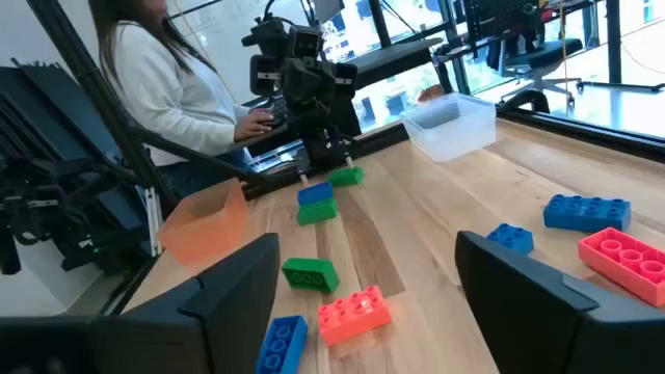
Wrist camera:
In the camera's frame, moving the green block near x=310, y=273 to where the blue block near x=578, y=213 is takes 10.4 in to the right, 2.8 in up and 2.3 in back.
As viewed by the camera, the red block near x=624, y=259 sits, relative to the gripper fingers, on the right.
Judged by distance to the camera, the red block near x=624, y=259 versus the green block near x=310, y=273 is closer.
